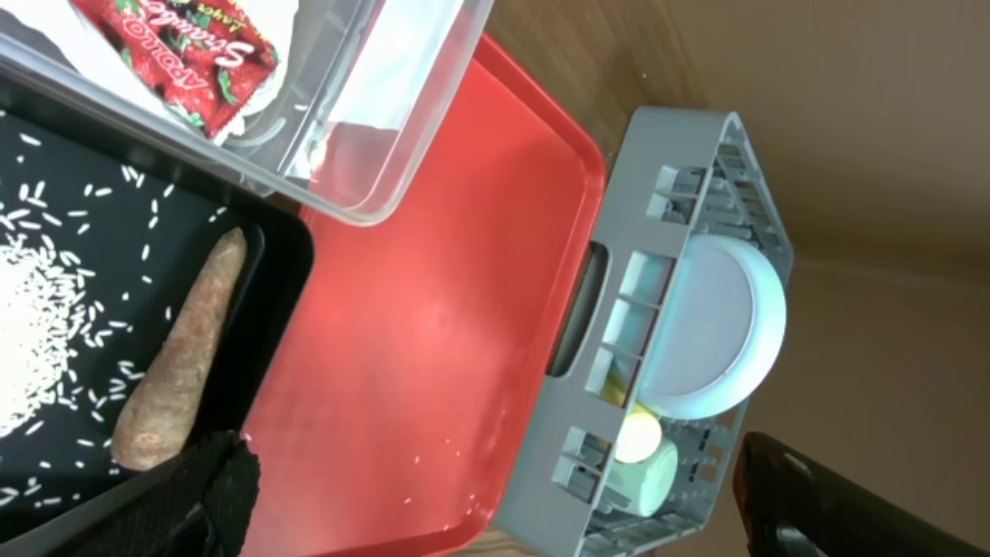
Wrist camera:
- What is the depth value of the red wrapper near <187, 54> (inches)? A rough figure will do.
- approximately 8 in
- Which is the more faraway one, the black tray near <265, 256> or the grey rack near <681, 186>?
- the grey rack
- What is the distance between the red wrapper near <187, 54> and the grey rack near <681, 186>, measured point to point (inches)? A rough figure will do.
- approximately 17 in
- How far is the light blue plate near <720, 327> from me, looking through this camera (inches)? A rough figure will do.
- approximately 17 in
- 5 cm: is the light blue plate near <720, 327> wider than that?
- yes
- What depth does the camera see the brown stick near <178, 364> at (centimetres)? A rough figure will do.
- approximately 24 cm
